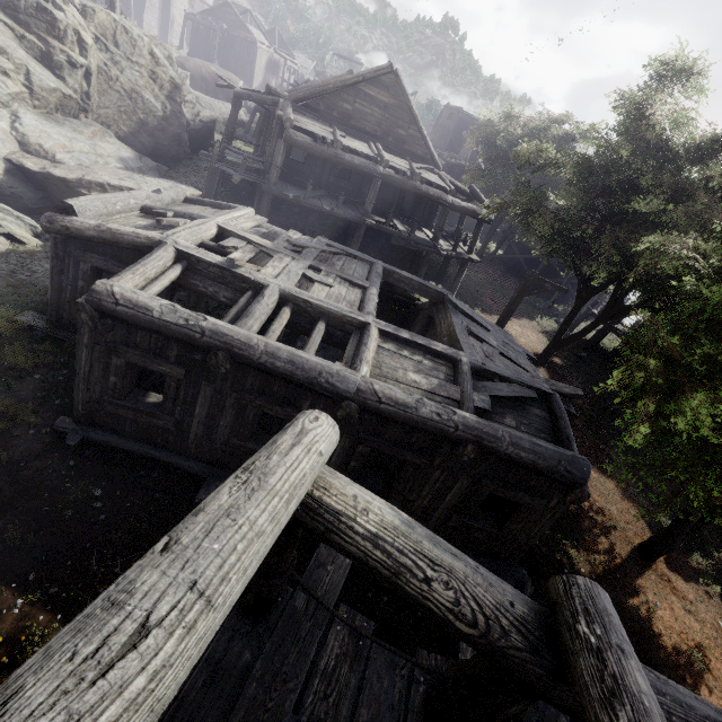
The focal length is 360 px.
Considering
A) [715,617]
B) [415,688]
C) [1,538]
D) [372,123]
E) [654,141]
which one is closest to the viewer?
[415,688]

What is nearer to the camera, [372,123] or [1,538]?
[1,538]

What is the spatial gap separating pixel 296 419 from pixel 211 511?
3.81 feet

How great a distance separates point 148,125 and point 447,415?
22003 mm

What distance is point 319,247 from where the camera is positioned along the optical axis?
10750 mm

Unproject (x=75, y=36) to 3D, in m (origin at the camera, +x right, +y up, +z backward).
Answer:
(-11.25, 12.75, -14.20)

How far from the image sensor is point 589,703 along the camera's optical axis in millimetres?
1903

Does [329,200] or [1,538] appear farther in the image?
[329,200]

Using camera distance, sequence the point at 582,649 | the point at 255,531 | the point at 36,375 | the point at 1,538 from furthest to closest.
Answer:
the point at 36,375
the point at 1,538
the point at 582,649
the point at 255,531

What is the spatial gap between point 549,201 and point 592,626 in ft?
96.2

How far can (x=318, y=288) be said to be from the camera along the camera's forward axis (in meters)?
8.48

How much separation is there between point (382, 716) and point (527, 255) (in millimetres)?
33705

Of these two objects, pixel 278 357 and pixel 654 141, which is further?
pixel 654 141

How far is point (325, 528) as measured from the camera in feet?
8.69

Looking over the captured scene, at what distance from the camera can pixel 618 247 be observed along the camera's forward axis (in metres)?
14.0

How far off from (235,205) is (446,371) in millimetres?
8405

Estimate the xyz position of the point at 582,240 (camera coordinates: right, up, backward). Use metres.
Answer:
(9.15, 4.96, -14.91)

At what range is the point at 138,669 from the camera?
3.46 feet

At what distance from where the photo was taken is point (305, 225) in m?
19.2

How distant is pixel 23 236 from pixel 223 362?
9.80m

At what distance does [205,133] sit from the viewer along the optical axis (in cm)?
2422

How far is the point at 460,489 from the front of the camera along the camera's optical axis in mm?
6758

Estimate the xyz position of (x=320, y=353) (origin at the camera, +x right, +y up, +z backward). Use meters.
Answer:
(-1.33, 0.24, -11.98)
